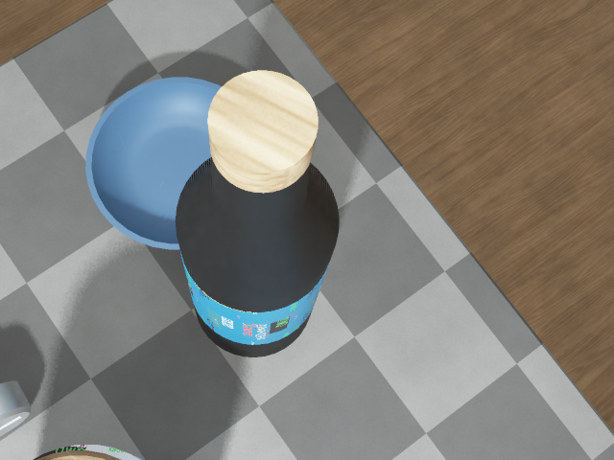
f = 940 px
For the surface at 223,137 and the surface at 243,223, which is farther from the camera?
the surface at 243,223
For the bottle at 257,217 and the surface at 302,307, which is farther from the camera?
the surface at 302,307
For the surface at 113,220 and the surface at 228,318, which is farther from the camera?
the surface at 113,220
